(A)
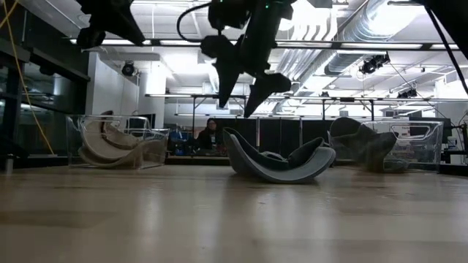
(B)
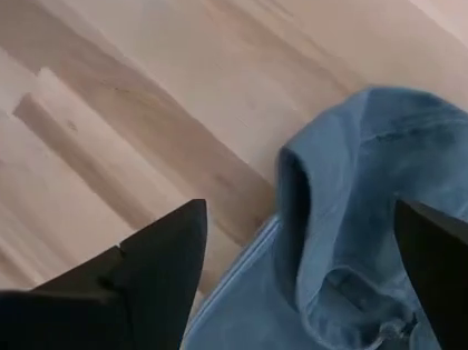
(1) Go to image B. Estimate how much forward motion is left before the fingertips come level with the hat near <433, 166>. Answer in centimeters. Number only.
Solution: 7.6
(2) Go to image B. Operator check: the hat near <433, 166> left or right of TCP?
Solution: right
